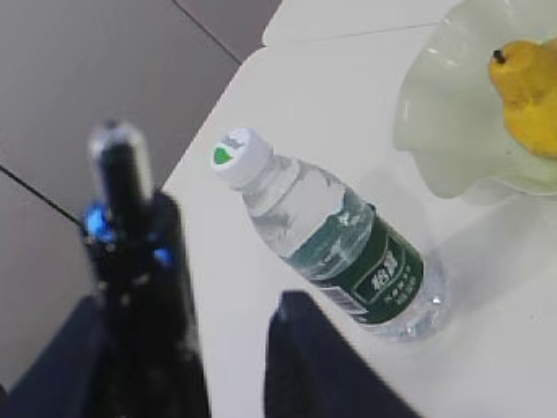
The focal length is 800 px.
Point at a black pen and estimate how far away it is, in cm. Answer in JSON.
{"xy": [134, 236], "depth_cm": 9.8}
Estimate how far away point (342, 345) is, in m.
0.10
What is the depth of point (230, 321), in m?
0.66
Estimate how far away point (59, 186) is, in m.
1.19
